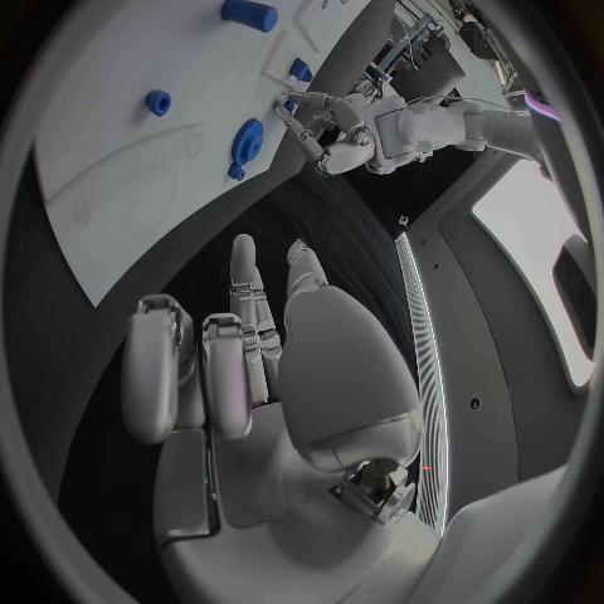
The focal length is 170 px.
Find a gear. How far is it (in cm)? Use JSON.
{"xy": [246, 140], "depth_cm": 18.9}
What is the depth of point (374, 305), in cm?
119.7
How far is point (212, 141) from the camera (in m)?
0.149
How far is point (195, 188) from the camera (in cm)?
17.8
